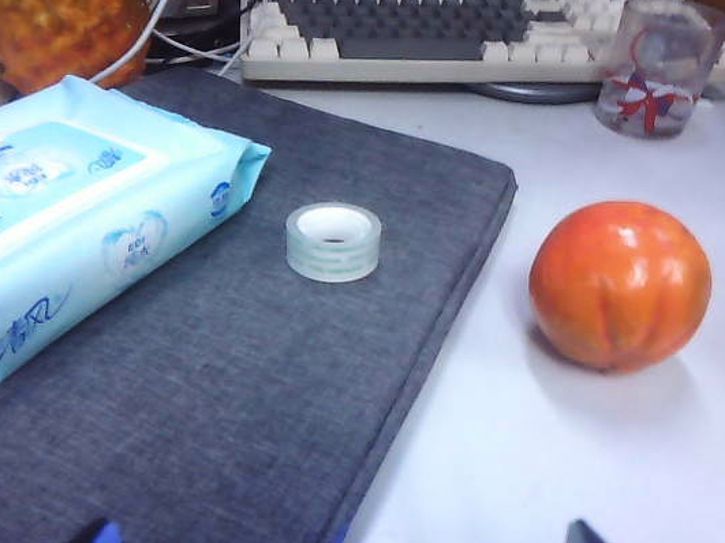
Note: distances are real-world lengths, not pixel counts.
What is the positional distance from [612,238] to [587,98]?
13.09 inches

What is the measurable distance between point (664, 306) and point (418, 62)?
0.338 metres

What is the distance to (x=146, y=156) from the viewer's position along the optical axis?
0.304m

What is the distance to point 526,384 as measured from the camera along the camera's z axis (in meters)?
0.286

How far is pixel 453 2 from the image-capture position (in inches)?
22.57

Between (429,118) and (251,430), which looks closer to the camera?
(251,430)

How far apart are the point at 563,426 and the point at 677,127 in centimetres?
33.5

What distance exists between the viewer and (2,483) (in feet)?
0.688

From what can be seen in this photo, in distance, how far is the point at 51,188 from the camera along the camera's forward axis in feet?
0.890

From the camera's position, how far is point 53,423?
22.9 centimetres

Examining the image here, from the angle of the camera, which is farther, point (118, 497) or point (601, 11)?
point (601, 11)

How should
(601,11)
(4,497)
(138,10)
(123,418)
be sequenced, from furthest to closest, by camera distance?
(601,11)
(138,10)
(123,418)
(4,497)

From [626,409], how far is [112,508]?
0.701ft

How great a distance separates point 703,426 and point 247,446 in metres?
0.201

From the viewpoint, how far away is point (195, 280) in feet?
0.967

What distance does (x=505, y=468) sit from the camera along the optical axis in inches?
9.86

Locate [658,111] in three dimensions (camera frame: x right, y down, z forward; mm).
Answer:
(234, -127, 480)

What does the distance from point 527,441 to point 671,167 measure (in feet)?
0.994

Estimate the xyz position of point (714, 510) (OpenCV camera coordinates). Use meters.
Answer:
(0.140, 0.095, 0.239)

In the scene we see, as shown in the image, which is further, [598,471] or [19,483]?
[598,471]

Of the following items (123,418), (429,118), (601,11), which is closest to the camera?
(123,418)

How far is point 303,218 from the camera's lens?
1.020 ft

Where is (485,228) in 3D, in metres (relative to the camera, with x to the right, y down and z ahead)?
(0.070, -0.024, 0.348)
